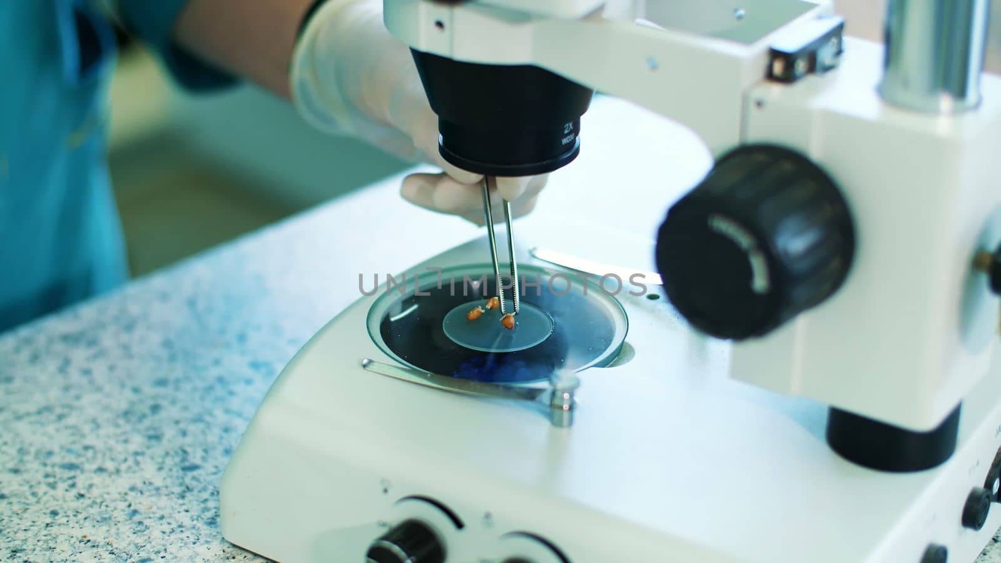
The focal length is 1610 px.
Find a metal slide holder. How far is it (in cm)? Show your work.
Position in the image: (535, 396)
Endpoints: (361, 366), (575, 401)
Size in the image = sqrt((575 - 361)**2 + (401 - 366)**2) = 217 px
Actual size ~ 7.3 cm
Distance from the camera = focal length * actual size / size in the image = 1610 * 7.3 / 217 = 54.2 cm
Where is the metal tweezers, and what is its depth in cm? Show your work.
Position in the image: (495, 248)
Endpoints: (485, 176), (515, 314)
Size in the image = sqrt((515 - 485)**2 + (314 - 176)**2) = 141 px
Actual size ~ 5.1 cm
Distance from the camera = focal length * actual size / size in the image = 1610 * 5.1 / 141 = 58.2 cm
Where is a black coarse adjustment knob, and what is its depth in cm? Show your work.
Position in the image: (755, 243)
Endpoints: (677, 308), (833, 181)
Size in the image = sqrt((833 - 677)**2 + (308 - 181)**2) = 201 px
Actual size ~ 5.7 cm
Distance from the camera = focal length * actual size / size in the image = 1610 * 5.7 / 201 = 45.7 cm
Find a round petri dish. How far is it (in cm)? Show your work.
Position in the image: (475, 284)
Endpoints: (366, 321), (627, 328)
Size in the image = sqrt((627 - 366)**2 + (328 - 321)**2) = 261 px
Actual size ~ 9.5 cm
Distance from the camera = focal length * actual size / size in the image = 1610 * 9.5 / 261 = 58.6 cm
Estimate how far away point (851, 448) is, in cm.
51.0
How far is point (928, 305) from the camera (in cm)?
45.8
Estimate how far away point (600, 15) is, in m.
0.489
